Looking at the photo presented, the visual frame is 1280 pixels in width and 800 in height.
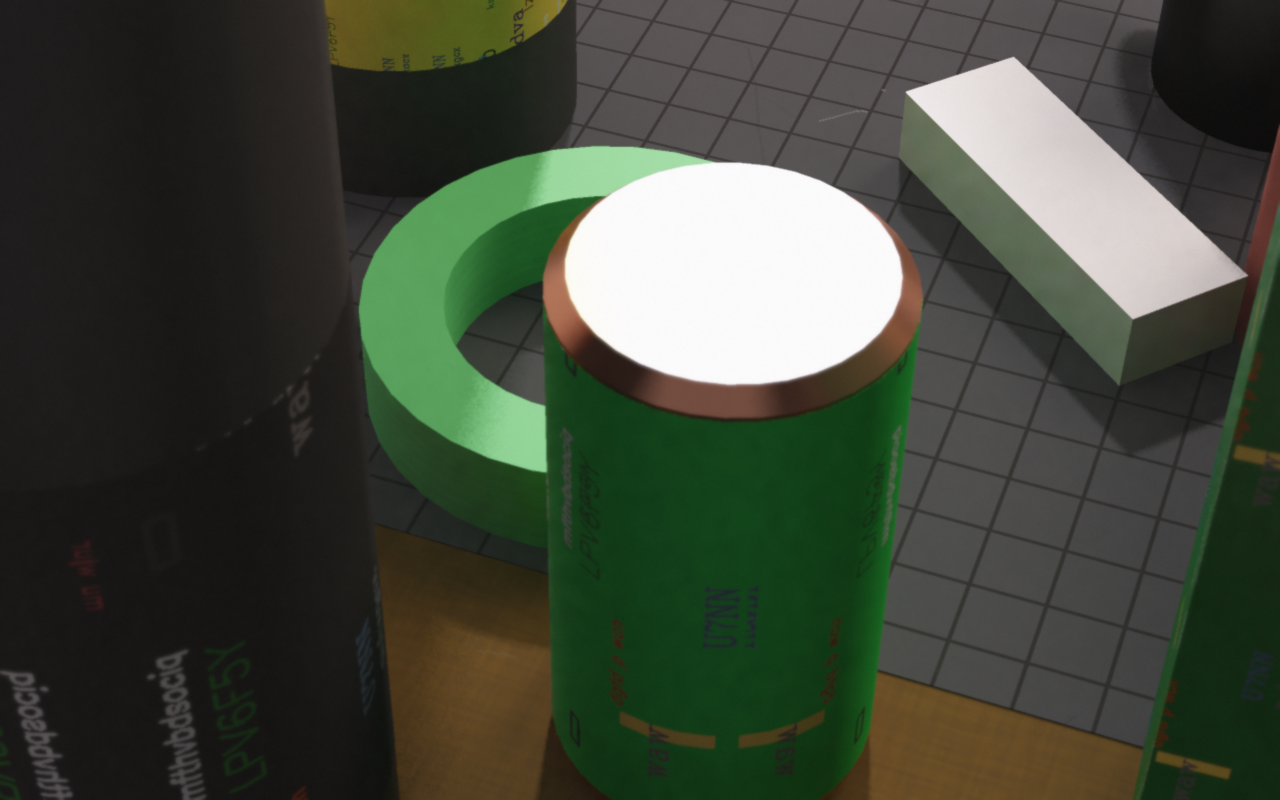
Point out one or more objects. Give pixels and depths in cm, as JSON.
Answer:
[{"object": "block", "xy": [1071, 220], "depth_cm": 58.7}]

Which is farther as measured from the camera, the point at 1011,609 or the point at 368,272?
the point at 368,272

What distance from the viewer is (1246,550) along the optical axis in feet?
1.224

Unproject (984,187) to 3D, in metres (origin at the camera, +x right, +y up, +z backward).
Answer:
(0.086, 0.053, -0.604)

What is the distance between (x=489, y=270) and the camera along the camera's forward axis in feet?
1.925

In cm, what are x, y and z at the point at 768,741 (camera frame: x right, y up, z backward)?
(2.4, -6.5, -46.0)

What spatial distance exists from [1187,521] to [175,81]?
1.021ft

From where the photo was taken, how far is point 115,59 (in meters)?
0.292

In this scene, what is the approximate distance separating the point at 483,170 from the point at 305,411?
245 millimetres

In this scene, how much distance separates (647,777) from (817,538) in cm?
7.3

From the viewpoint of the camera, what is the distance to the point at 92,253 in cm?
30.9

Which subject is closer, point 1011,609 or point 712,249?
point 712,249

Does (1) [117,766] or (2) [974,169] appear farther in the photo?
(2) [974,169]

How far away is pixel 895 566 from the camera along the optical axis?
0.534 meters

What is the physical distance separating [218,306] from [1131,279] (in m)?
0.300

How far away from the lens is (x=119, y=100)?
0.973 feet

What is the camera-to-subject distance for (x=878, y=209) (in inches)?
24.53

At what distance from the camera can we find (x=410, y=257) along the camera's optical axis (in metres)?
0.571
